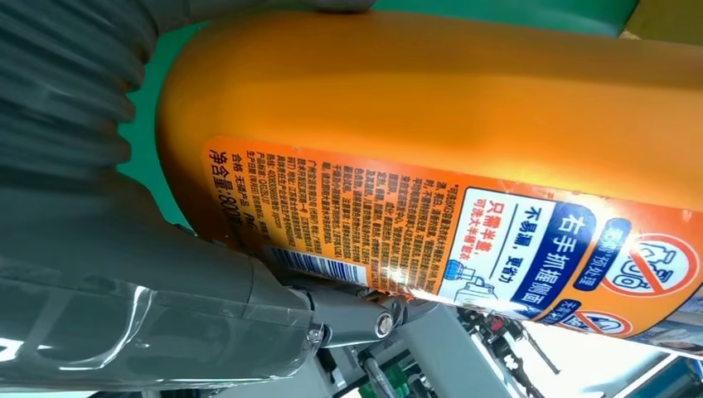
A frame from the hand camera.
What distance is the spot at (306,128) from the camera at? Use cm. Roughly is fine. -> Roughly 8 cm
distance camera the spot at (308,112)
Use cm. Roughly is fine. -> Roughly 8 cm
